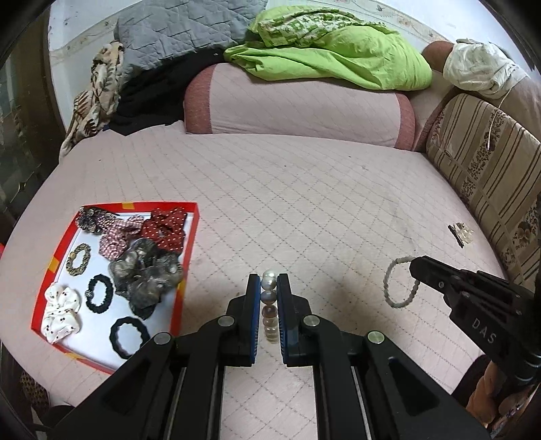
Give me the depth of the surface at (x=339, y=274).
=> The depth is 278 millimetres.
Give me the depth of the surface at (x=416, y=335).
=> The depth is 207 millimetres.
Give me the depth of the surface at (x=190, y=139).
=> The depth is 528 millimetres.
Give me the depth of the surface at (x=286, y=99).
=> The depth is 521 millimetres.
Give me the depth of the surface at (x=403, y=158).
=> The depth is 543 millimetres.
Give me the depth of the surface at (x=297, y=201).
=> The depth is 371 millimetres.
